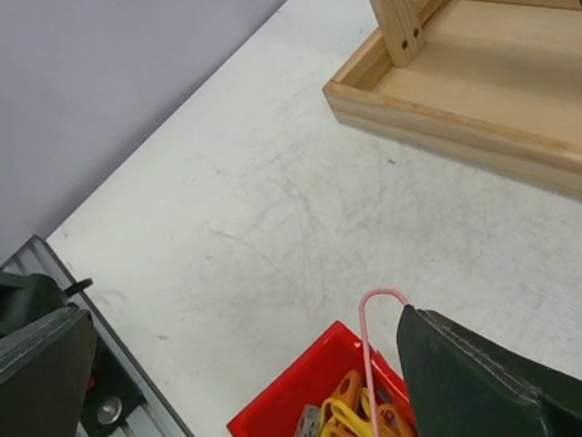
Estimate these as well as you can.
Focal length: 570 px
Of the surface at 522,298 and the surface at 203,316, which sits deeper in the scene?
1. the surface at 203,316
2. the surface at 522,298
1
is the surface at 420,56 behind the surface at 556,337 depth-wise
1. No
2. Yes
2
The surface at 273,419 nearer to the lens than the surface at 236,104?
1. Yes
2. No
1
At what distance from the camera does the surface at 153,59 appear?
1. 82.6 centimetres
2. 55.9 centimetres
1
